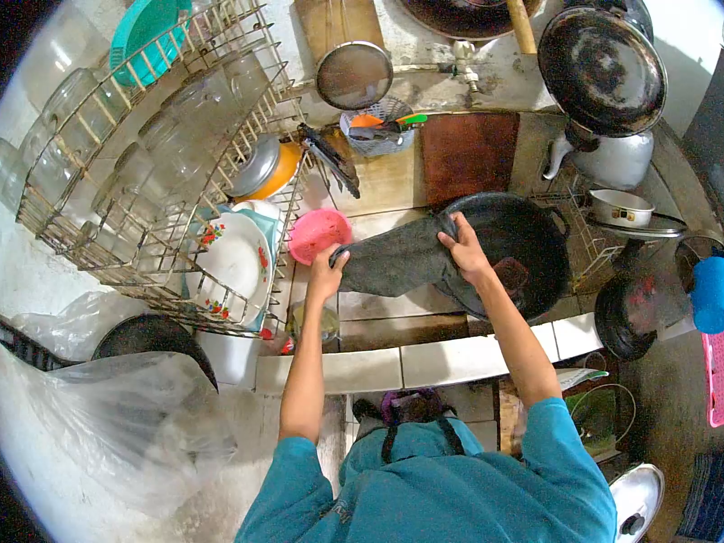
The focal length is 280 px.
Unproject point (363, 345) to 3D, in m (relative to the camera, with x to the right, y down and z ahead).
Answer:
(0.003, 0.232, 0.851)

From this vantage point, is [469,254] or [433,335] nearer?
[469,254]

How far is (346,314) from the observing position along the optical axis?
2.914ft

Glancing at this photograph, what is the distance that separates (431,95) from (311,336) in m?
0.63

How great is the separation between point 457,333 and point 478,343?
0.17m

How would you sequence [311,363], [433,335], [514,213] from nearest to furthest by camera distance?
[311,363], [514,213], [433,335]

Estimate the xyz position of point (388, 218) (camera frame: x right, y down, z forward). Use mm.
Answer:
(96, -193, 1004)

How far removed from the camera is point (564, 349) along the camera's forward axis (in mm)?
541

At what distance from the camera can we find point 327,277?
0.51 meters

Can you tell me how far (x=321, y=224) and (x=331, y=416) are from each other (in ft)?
2.88

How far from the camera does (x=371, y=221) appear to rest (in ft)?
3.36

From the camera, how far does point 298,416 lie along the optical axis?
0.39 metres

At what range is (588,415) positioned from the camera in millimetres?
533

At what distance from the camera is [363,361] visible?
63.6 cm

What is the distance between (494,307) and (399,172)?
1.903 feet

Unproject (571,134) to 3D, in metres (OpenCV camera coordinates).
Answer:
(0.553, -0.380, 0.521)

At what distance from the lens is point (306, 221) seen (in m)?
0.98

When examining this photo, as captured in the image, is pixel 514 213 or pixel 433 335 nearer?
pixel 514 213

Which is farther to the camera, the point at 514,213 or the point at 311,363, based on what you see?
the point at 514,213

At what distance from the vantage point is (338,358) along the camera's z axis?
646 mm

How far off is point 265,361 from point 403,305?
44.8 cm

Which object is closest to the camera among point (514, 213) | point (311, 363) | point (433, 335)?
point (311, 363)

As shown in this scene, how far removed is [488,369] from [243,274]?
1.933 ft
